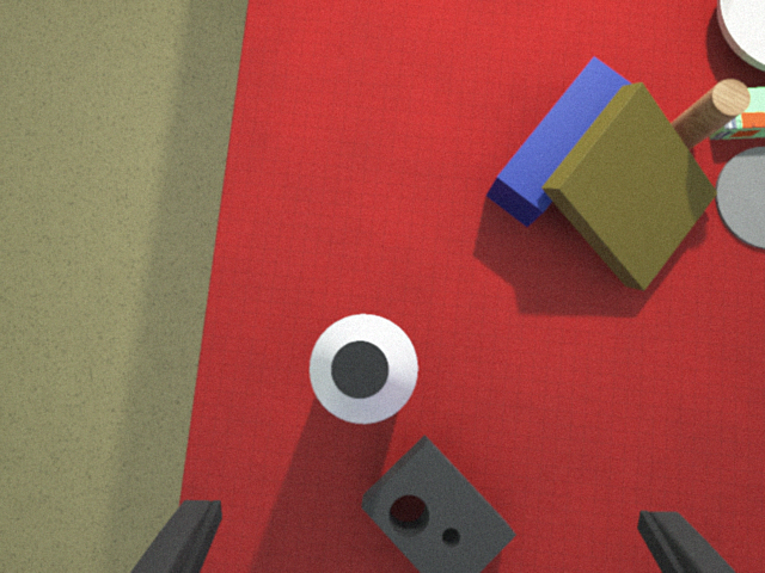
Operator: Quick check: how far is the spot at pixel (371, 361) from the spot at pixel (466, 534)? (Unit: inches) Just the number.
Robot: 8
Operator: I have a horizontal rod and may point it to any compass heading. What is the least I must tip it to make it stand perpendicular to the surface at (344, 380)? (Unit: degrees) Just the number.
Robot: 90
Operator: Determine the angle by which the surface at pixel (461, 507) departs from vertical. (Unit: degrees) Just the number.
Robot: 90
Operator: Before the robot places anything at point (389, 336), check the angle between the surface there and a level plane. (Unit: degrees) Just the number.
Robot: 61
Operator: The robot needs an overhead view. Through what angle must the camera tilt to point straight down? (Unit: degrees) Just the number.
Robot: 8
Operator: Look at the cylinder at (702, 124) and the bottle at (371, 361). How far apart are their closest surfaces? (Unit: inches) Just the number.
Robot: 11
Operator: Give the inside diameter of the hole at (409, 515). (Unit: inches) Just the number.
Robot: 1
